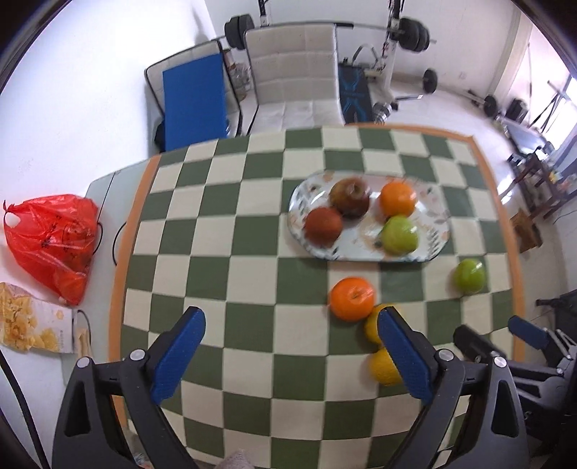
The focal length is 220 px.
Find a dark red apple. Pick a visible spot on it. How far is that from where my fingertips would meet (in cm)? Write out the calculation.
Where the fingertips would meet: pixel (289, 302), depth ≈ 13.1 cm
Dark red apple: pixel (351, 197), depth ≈ 30.2 cm
Forward = object depth - fingertip depth = 30.2 - 13.1 = 17.1 cm
Right of the fingertips ≈ 8.7 cm
Down from the fingertips ≈ -10.2 cm
Total distance = √(forward² + right² + down²) = √(17.1² + 8.7² + (-10.2)²) = 21.7 cm
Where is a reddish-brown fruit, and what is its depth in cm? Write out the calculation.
Position in the image: (324, 226)
Opposite edges: (310, 242), (334, 210)
Size in the image = √((334 - 310)² + (242 - 210)²) = 40 px
Physical size ≈ 5.6 cm
Depth = focal length · physical size / size in the image = 220 · 5.6 / 40 = 30.8 cm
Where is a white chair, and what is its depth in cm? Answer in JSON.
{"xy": [296, 75], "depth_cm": 79.9}
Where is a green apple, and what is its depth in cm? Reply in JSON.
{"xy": [399, 235], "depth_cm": 28.5}
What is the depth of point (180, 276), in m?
0.357
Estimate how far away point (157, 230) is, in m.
0.396
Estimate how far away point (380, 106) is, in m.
1.316
